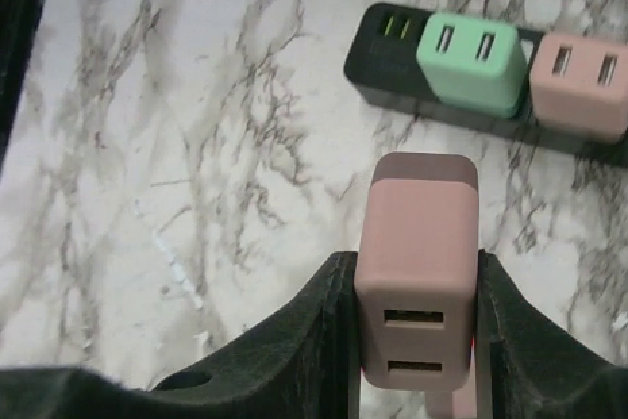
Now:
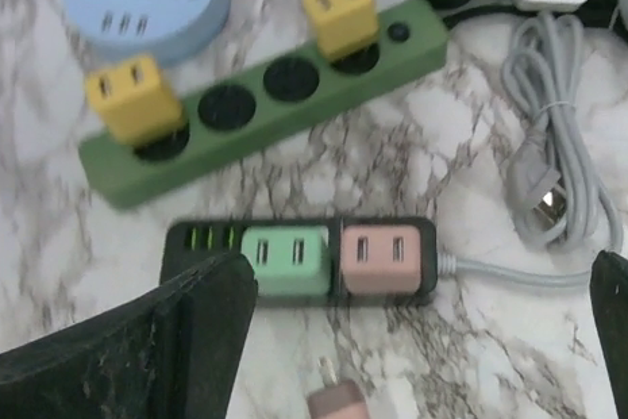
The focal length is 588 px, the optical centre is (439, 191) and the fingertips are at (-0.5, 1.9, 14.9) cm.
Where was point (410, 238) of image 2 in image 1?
[626, 60]
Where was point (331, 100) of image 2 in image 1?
out of view
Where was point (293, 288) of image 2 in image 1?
[473, 94]
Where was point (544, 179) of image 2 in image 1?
out of view
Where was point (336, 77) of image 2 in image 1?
out of view
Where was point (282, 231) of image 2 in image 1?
[473, 21]
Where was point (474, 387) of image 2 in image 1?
out of view
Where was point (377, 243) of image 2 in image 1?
[582, 57]
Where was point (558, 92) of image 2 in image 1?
out of view
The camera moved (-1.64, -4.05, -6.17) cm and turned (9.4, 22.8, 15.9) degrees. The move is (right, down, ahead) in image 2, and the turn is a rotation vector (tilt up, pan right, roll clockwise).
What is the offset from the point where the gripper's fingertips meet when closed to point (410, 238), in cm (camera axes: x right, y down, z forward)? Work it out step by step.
Same point in image 1: (626, 60)
Lens distortion: small
Without the rotation = (626, 60) rotated by (-9.4, -22.8, -15.9) degrees = (360, 150)
Shift in y = 150 - 238 = -88 px
Pixels from centre = 150 - 191 = -41 px
Depth = (focal length · move down - pixels from centre · move ahead) / shift = (588 · (-4.05) - (-41) · (-6.17)) / (-88) = (-2381.4 - 252.97) / (-88) = -2634.37 / (-88) = 29.9 cm
Right of the camera = (x - centre x) · depth / focal length = (410 - 439) · 29.9 / 588 = -1.5 cm
Down from the camera = (y - centre y) · depth / focal length = (238 - 191) · 29.9 / 588 = 2.4 cm
From the fingertips = (right, down, depth) - fingertips = (-1.5, 2.4, 29.9) - (-0.5, 1.9, 14.9) = (-1.0, 0.5, 15.0) cm
Between the fingers? no
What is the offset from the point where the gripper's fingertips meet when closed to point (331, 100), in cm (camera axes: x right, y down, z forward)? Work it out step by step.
Same point in image 1: out of view, so can't triangulate
Depth ≈ 39.2 cm
Right of the camera = (x - centre x) · depth / focal length = (331 - 439) · 39.2 / 588 = -7.2 cm
Down from the camera = (y - centre y) · depth / focal length = (100 - 191) · 39.2 / 588 = -6.1 cm
From the fingertips = (right, down, depth) - fingertips = (-7.2, -6.1, 39.2) - (-0.5, 1.9, 14.9) = (-6.7, -8.0, 24.3) cm
Between the fingers? no
